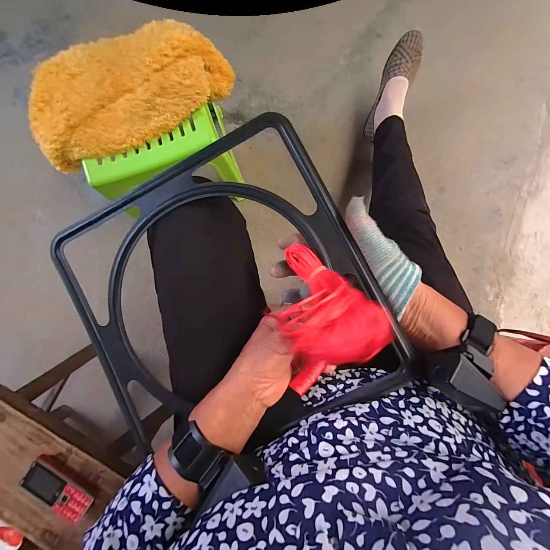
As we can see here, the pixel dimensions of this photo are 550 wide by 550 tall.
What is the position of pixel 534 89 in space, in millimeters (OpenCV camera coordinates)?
(781, -560, 783)

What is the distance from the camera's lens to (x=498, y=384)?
9.71 inches

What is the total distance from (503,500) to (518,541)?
0.021 m

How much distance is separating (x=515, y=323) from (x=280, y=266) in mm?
860

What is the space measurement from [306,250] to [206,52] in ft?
1.619

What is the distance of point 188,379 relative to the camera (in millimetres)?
298

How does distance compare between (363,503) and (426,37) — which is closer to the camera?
(363,503)

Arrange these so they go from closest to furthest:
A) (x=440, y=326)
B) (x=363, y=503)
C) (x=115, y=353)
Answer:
(x=363, y=503) < (x=440, y=326) < (x=115, y=353)

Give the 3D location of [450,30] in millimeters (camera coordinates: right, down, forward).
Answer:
(551, -768, 814)

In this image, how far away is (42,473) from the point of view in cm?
47.5

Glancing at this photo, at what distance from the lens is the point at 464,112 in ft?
2.610

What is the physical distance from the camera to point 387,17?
80.2 cm

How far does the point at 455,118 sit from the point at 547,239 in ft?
1.501

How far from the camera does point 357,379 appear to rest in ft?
0.973

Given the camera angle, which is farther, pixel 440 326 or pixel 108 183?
pixel 108 183

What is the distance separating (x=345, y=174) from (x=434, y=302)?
2.086 ft

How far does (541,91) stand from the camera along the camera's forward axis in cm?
77.7

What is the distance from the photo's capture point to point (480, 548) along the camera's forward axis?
0.447 feet

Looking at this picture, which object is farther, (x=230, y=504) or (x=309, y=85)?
(x=309, y=85)

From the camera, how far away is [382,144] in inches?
25.64

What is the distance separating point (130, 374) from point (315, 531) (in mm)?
258

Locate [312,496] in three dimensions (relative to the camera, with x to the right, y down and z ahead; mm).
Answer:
(27, 158, 186)

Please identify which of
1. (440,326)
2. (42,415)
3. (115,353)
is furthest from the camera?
(42,415)
